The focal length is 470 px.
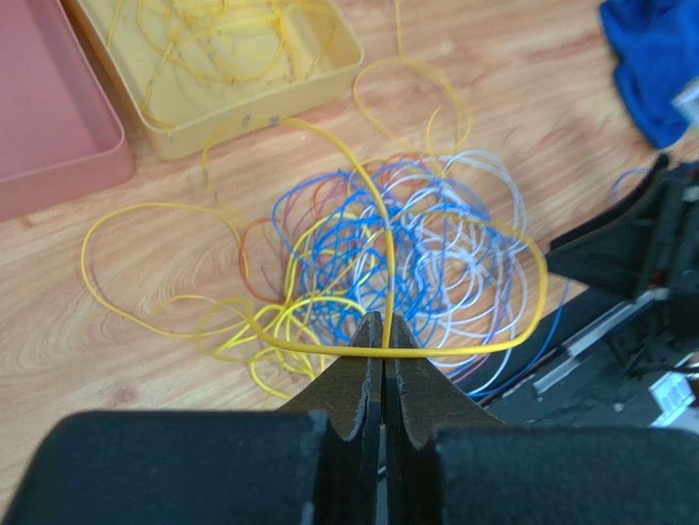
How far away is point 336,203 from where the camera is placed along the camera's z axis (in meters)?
0.419

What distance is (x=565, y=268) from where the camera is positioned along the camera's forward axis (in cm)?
37.4

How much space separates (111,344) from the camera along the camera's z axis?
35.3cm

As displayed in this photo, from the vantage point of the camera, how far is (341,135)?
436 millimetres

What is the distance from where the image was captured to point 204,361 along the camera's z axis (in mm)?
367

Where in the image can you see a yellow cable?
(389, 263)

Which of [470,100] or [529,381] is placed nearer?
[529,381]

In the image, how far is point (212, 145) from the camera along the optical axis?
1.302 ft

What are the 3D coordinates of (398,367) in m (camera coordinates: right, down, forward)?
(0.010, 0.021, 0.096)

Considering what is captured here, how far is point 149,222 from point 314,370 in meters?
0.173

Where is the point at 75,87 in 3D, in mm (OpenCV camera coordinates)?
(-211, -135, 381)

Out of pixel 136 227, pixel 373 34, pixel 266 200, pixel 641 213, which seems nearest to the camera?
pixel 641 213

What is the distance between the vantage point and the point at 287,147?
420 millimetres

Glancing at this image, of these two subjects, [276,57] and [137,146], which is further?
[276,57]

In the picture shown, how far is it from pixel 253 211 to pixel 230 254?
4.2cm

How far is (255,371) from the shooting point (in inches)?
14.76

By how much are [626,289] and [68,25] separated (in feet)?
1.493

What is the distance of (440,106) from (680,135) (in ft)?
1.068
